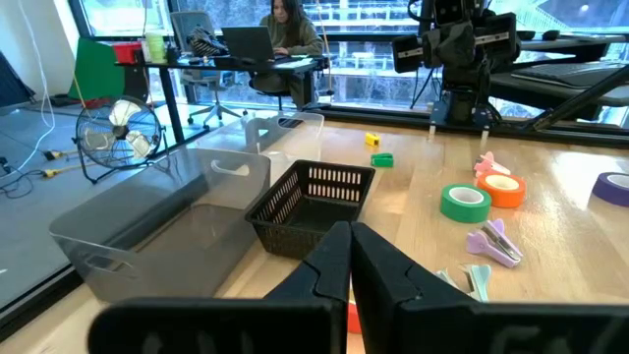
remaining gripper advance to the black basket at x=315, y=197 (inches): 13
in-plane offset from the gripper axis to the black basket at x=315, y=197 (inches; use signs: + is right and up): (-1, -5)
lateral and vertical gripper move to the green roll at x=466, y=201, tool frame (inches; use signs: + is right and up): (+7, -5)
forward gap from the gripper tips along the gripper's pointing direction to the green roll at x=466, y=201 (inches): 11
